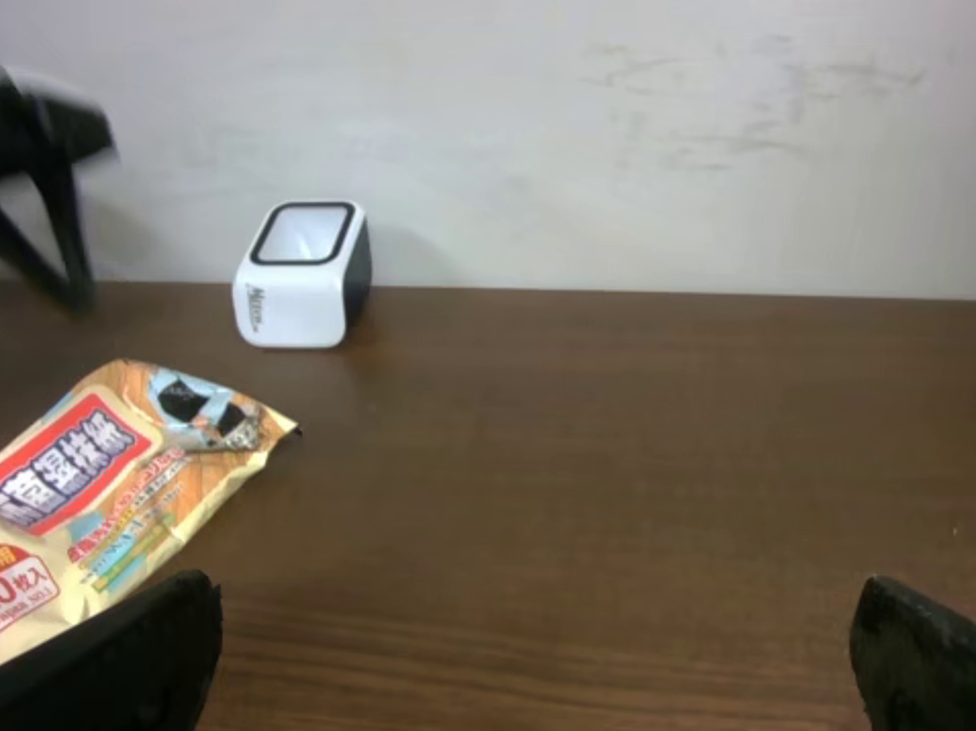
> Along the approach vector, what's the offset from the TCP to the yellow snack bag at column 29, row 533? Reply in plain English.
Counting only the direction the gripper points, the yellow snack bag is ahead of the jaw tips by 16cm.
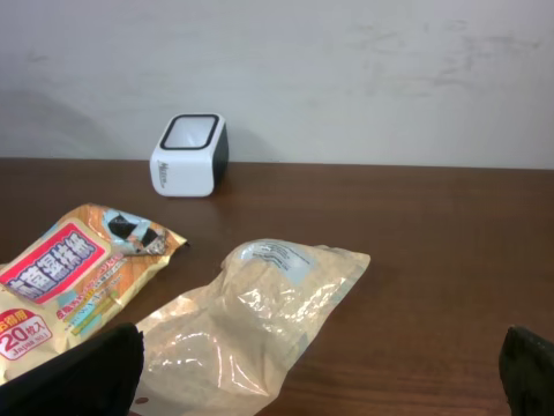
> Along the approach vector, what's the offset from the TCP to the yellow snack bag at column 37, row 302? Reply in plain English.
Counting only the direction the gripper points, the yellow snack bag at column 37, row 302 is ahead of the jaw tips by 17cm.
